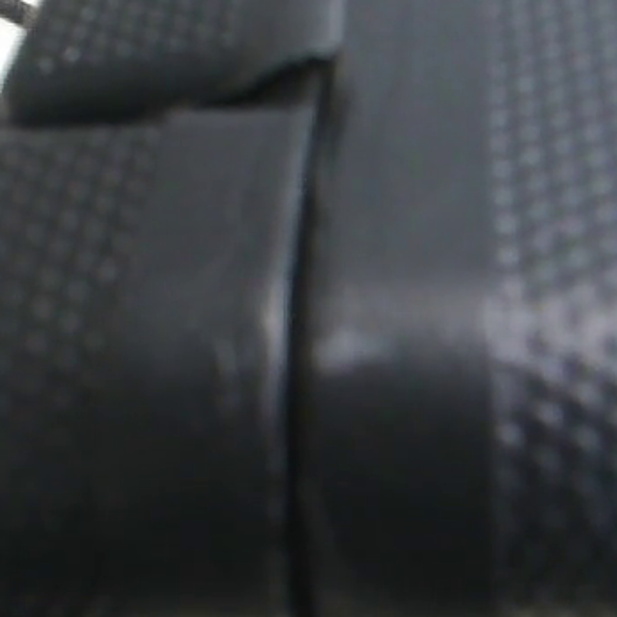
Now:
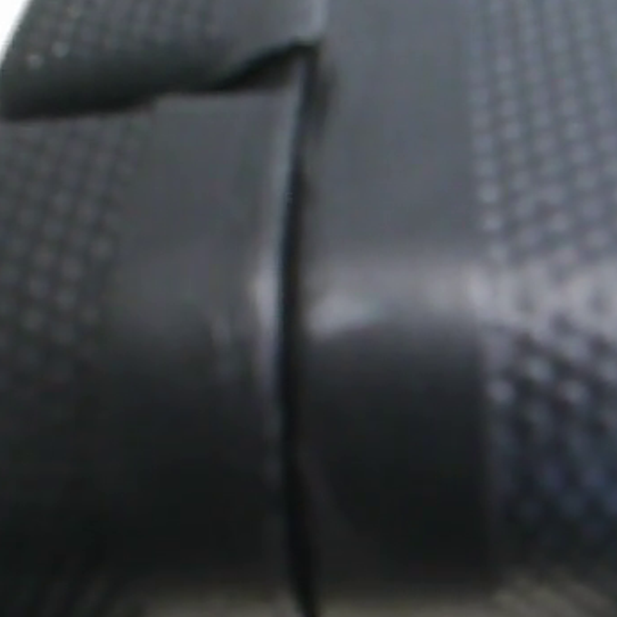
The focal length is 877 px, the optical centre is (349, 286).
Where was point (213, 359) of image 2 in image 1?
moved
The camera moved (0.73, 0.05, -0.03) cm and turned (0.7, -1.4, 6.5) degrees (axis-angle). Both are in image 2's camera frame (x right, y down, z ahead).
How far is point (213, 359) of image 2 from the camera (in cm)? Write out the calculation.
Match in image 1: it moved, so can't triangulate
Depth by eye ≈ 5.0 cm
